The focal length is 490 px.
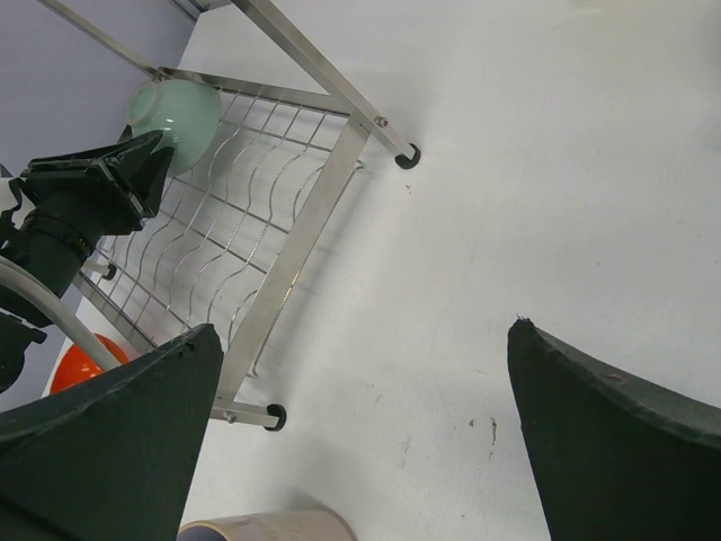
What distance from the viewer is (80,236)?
0.417 meters

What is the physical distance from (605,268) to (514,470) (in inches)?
5.79

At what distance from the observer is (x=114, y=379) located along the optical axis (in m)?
0.098

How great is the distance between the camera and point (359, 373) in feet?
1.330

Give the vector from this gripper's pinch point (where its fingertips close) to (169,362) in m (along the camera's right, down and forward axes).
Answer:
(-0.043, 0.004, -0.038)

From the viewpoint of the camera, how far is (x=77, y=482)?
76 mm

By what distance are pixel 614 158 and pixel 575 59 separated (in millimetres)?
100

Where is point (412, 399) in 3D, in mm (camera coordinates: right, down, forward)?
(39, 98, 372)

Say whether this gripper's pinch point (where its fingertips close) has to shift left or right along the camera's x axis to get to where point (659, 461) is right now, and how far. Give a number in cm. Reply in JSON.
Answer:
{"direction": "right", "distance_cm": 4.6}

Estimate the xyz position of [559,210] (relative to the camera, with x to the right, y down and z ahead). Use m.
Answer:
(0.145, -0.045, 0.354)

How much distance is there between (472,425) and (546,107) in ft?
0.833

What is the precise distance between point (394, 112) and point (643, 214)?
0.249 meters

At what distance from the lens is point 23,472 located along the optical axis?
0.210 feet

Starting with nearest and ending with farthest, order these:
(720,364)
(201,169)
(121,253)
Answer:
(720,364) < (201,169) < (121,253)

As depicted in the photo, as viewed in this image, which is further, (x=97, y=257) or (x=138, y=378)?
(x=97, y=257)

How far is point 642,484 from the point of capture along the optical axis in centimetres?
7.6

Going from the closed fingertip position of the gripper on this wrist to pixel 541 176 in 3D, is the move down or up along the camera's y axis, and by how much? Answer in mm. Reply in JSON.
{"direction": "up", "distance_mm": 90}

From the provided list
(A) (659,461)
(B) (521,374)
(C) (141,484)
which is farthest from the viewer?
(B) (521,374)

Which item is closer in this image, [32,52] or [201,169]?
[201,169]

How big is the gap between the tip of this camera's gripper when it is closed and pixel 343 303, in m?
0.289

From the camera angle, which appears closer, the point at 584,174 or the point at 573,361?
the point at 573,361

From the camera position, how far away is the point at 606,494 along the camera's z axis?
0.087 meters

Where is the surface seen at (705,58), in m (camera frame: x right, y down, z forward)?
(0.239, -0.147, 0.331)

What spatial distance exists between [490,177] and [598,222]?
94 millimetres

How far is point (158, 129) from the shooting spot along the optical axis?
443 millimetres

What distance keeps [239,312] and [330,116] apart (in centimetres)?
21.0

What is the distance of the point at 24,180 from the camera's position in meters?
0.417
